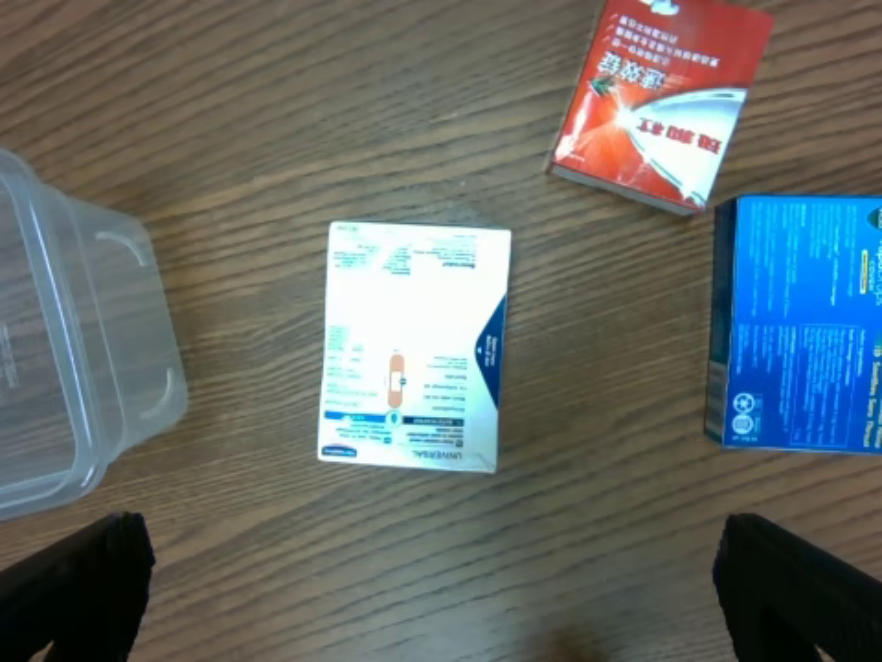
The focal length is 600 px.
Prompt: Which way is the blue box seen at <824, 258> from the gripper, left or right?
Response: right

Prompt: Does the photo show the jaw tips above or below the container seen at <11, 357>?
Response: below

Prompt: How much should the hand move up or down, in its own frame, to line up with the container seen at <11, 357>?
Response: 76 mm down

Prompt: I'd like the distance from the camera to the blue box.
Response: 256 mm

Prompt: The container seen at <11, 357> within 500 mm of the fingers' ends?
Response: yep

